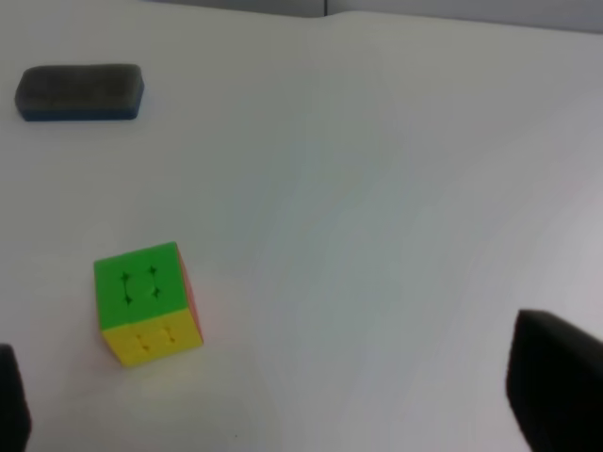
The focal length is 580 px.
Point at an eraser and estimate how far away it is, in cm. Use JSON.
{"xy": [79, 91], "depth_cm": 54.3}
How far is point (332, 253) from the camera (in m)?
0.441
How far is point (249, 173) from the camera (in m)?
0.493
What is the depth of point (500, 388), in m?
0.376
